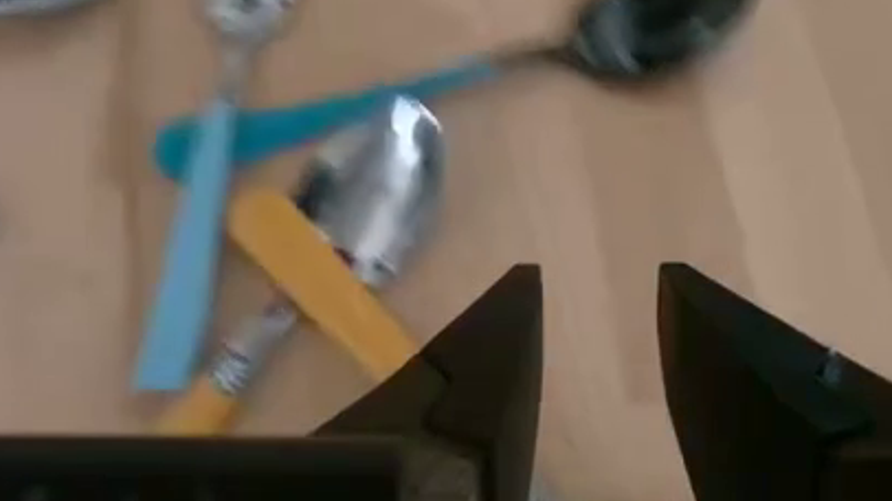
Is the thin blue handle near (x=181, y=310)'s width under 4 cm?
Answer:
Yes
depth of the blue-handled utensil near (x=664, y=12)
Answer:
23.1 cm or so.
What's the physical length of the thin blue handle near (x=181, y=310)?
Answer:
I'd guess 8.6 cm.
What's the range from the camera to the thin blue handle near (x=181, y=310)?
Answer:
About 19.8 cm.
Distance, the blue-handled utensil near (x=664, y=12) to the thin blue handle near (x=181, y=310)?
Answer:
About 17.1 cm apart.
